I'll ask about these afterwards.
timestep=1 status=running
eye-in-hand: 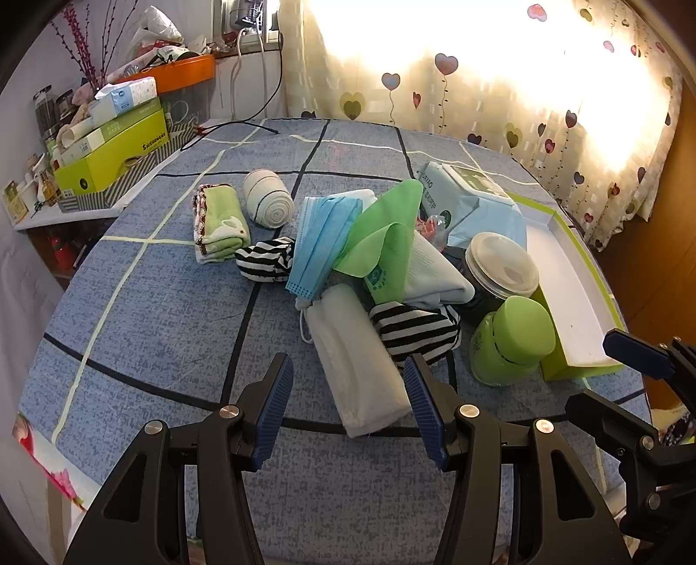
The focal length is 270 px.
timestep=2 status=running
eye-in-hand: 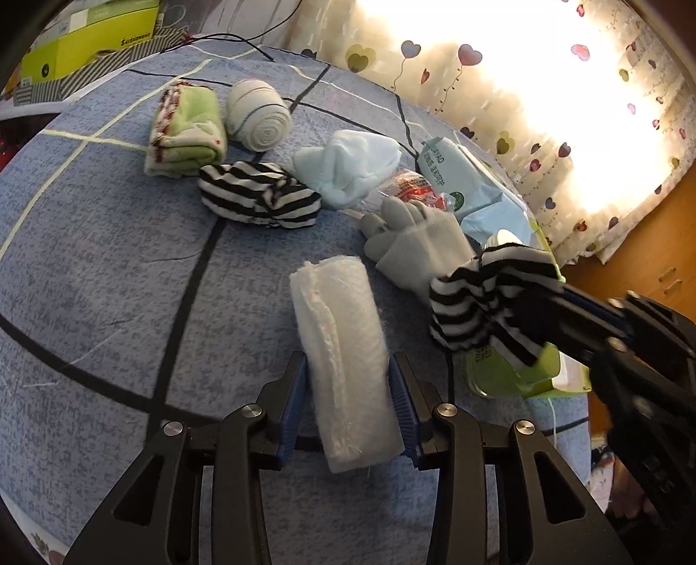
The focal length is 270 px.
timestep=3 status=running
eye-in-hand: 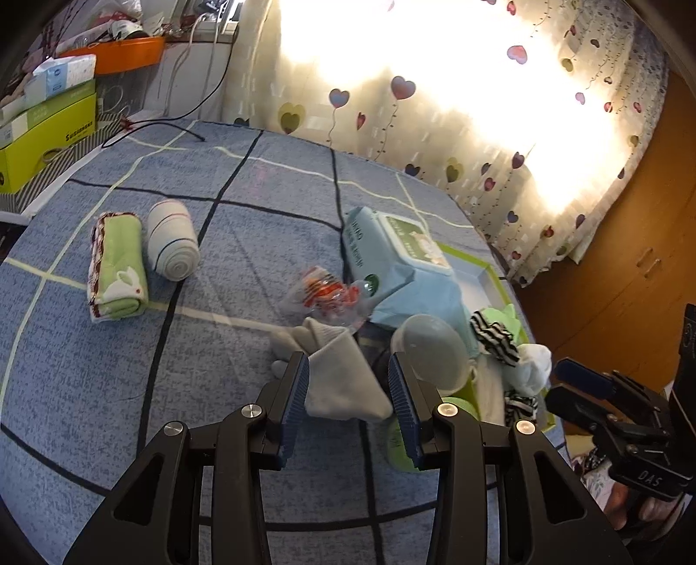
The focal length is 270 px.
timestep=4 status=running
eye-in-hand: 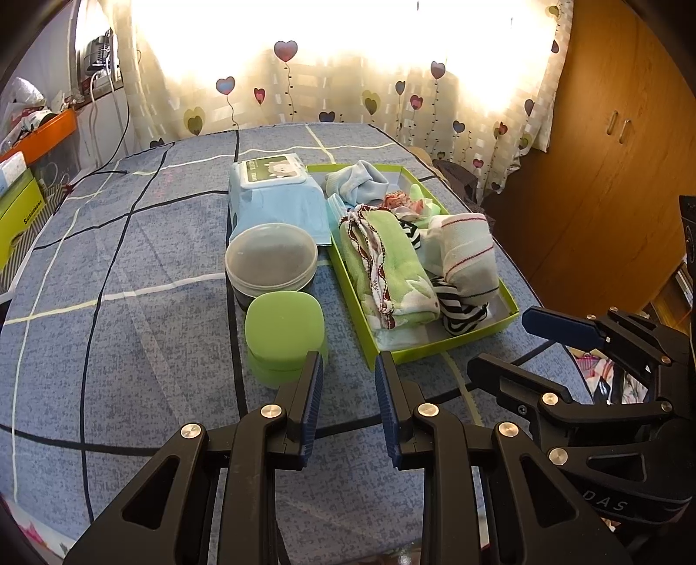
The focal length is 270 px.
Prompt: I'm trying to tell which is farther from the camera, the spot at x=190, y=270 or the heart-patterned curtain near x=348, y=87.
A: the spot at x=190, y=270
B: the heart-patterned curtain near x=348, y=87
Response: B

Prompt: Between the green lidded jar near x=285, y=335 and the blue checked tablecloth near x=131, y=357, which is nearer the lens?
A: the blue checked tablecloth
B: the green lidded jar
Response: B

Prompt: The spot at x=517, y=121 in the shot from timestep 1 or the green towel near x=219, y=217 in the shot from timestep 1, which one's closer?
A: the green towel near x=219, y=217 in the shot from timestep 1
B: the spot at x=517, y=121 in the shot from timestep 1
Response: A

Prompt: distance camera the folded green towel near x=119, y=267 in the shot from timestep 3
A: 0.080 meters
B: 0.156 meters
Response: B

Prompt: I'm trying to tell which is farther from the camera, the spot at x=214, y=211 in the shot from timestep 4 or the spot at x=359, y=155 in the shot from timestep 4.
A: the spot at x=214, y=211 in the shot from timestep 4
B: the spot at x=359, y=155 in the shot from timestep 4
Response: B

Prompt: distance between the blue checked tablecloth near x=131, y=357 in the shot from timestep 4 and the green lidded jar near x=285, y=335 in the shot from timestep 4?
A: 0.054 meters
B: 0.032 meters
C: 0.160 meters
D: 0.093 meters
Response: C

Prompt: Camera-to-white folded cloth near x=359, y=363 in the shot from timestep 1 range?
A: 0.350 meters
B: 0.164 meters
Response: B

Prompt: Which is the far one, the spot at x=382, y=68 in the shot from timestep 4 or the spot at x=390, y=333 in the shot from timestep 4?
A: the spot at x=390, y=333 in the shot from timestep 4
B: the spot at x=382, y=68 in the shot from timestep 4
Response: B

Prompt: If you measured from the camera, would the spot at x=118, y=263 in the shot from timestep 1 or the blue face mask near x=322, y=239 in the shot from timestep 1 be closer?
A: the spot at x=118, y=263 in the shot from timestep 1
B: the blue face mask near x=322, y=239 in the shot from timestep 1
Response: B

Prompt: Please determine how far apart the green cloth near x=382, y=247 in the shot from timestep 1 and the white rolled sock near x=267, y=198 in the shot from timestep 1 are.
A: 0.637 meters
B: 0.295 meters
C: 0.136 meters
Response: C

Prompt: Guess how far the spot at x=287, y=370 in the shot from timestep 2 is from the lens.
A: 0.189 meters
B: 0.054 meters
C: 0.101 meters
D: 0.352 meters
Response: C

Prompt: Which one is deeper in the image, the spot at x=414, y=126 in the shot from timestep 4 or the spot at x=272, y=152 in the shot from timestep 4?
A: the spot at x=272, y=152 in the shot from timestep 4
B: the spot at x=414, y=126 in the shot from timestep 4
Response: B

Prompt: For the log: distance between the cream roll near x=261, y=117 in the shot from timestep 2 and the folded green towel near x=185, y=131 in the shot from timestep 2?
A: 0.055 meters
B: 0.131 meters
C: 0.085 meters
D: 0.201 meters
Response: A

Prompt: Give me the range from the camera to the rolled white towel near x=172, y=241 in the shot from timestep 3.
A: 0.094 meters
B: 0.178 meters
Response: B

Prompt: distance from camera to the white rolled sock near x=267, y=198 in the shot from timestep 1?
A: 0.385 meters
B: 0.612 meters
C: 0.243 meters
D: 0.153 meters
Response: C

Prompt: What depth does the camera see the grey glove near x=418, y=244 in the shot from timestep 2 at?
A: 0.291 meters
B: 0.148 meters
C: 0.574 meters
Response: B

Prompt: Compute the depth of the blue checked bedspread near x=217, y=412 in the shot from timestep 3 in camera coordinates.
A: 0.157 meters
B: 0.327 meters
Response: A

